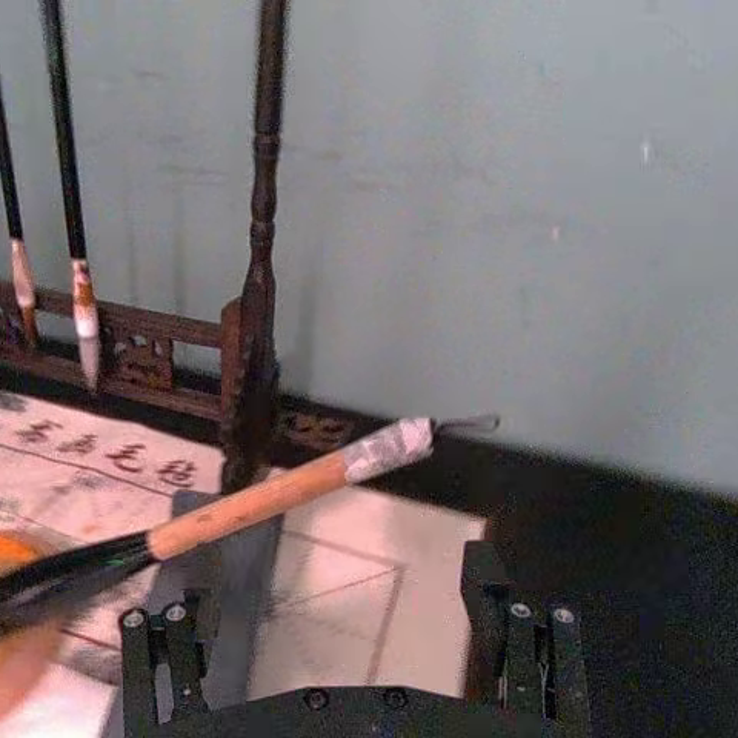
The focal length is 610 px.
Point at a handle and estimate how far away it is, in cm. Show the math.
Pixel: (400, 445)
Edge pixels: (149, 549), (431, 431)
Apparent span = √((431 − 149)² + (549 − 431)²) = 306 px
True span ≈ 11.6 cm
Distance from the camera = focal length × true span ÷ apparent span = 610 × 11.6 ÷ 306 = 23.1 cm
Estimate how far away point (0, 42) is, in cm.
43.2
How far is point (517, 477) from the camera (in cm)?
40.9
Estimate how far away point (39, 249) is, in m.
0.508
